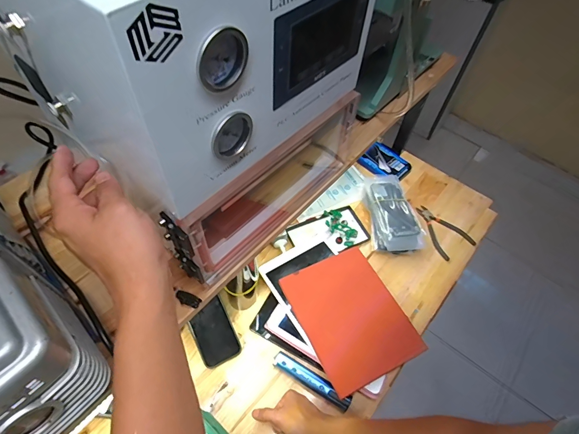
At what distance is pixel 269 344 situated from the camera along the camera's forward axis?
0.69 meters

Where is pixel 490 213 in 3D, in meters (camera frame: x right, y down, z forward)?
(0.490, -0.008, 0.861)

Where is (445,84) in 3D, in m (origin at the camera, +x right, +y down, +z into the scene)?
(0.747, -0.636, 1.696)

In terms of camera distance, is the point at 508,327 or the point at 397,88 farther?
the point at 508,327

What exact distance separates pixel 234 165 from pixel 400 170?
0.68 metres

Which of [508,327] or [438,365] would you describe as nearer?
[438,365]

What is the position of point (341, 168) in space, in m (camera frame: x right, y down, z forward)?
(0.081, -0.075, 0.549)

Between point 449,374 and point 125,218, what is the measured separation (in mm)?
1300

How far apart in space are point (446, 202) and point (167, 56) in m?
0.82

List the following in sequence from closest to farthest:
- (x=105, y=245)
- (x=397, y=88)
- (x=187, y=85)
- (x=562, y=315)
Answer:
(x=187, y=85) < (x=105, y=245) < (x=397, y=88) < (x=562, y=315)

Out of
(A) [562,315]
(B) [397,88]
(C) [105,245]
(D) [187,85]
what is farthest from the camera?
(A) [562,315]

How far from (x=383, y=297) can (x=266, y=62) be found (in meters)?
0.56

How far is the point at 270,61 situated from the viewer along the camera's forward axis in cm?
28.8

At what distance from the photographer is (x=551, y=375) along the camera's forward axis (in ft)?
6.03

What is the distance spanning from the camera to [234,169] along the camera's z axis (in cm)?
34.4

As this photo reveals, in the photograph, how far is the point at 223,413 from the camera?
61.1cm

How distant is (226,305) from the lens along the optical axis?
2.375 ft

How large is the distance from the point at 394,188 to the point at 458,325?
5.409ft

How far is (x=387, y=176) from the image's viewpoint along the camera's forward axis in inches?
34.55

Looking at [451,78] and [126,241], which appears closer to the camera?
[126,241]

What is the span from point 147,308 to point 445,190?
83.5 cm

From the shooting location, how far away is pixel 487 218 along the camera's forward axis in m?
0.85

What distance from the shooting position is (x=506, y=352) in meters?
1.98
